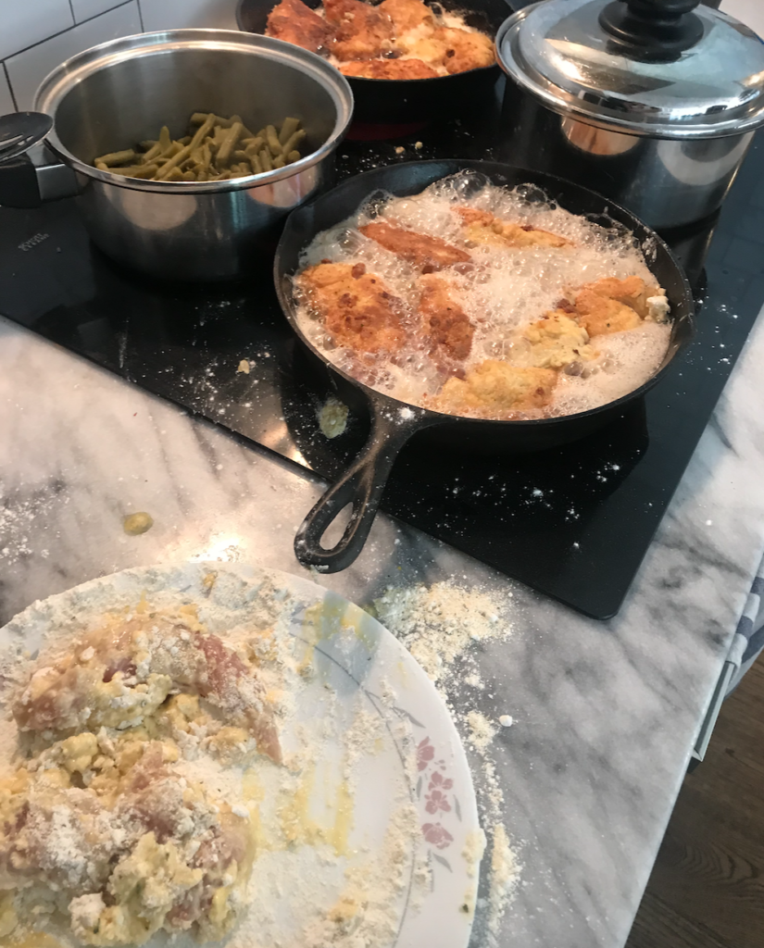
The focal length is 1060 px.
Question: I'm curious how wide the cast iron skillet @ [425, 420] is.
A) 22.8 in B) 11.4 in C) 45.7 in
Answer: B) 11.4 in

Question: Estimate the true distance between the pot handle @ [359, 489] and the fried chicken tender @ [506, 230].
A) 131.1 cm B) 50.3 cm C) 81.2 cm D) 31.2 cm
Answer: D) 31.2 cm

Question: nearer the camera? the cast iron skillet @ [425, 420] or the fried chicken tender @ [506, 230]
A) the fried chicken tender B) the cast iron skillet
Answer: B) the cast iron skillet

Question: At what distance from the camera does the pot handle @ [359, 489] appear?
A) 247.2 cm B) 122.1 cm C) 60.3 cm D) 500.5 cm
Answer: C) 60.3 cm

